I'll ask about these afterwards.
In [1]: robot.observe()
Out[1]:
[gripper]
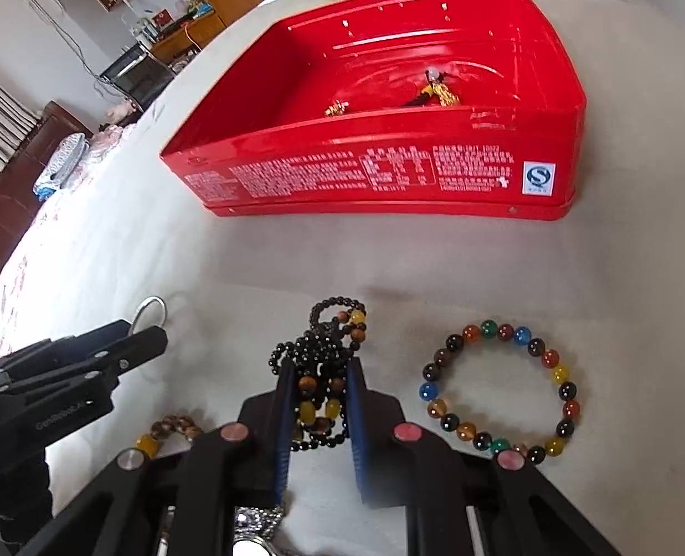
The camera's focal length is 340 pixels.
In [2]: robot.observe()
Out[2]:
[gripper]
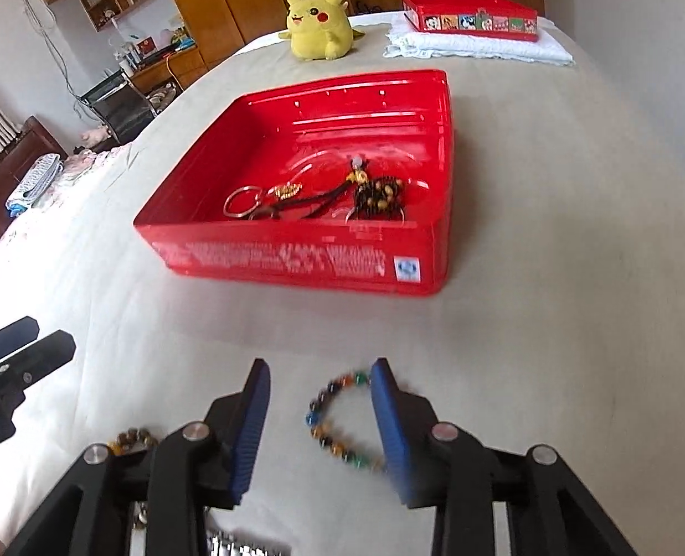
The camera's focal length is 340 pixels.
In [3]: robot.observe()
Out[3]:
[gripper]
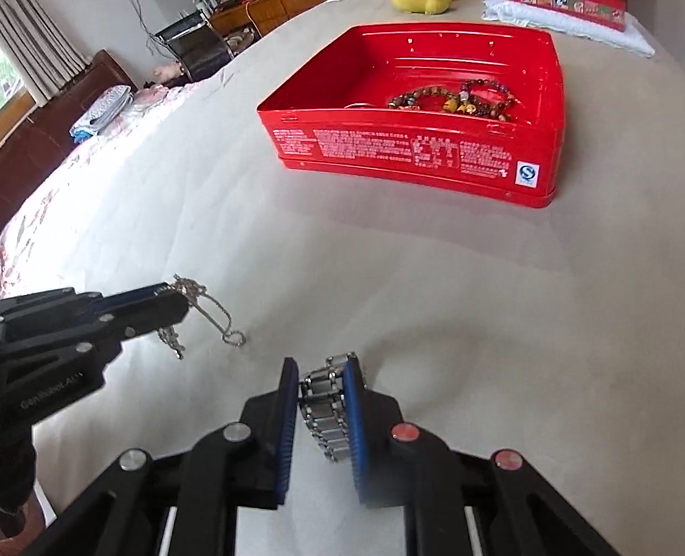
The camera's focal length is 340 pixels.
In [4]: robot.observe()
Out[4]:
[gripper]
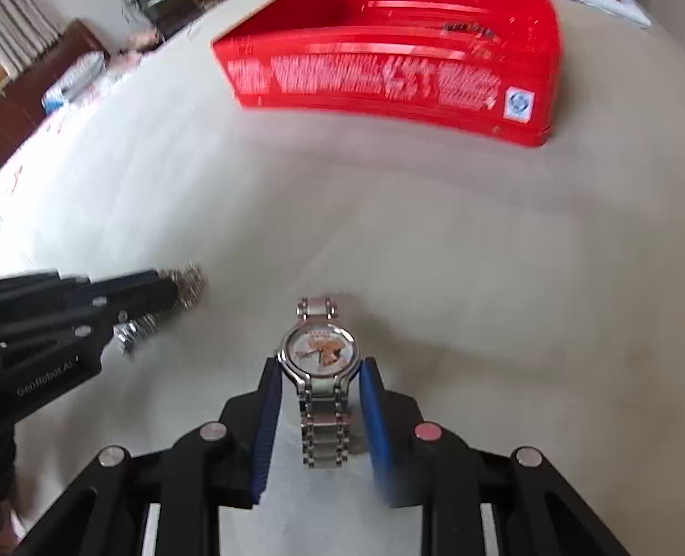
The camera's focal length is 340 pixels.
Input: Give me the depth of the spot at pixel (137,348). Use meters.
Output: About 0.170 meters.
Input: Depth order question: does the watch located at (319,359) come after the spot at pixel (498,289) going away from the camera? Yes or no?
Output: No.
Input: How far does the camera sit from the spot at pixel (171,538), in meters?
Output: About 0.041 meters.
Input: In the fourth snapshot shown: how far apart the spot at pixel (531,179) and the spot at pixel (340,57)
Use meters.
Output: About 0.137 meters.
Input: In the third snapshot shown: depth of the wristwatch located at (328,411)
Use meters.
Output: About 0.115 meters.
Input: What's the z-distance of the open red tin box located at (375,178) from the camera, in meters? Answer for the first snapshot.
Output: About 0.165 meters.
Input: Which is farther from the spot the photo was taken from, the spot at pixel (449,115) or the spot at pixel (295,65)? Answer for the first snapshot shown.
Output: The spot at pixel (295,65).
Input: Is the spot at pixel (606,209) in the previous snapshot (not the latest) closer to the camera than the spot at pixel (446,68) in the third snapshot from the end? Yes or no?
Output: Yes.
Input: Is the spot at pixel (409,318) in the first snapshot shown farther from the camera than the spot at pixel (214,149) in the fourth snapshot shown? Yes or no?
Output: No.
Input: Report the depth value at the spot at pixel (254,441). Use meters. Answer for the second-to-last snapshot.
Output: About 0.074 meters.
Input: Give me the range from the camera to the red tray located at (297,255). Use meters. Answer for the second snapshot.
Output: About 0.218 meters.
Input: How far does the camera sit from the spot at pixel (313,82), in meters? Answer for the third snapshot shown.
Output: About 0.324 meters.
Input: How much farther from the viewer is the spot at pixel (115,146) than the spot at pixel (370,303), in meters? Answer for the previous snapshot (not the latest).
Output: About 1.282 meters.
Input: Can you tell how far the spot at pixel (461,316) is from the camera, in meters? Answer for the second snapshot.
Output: About 0.208 meters.
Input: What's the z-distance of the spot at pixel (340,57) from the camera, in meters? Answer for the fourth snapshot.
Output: About 0.183 meters.
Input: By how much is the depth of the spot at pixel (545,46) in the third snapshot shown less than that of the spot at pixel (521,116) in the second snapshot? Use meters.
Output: 0.071 meters.
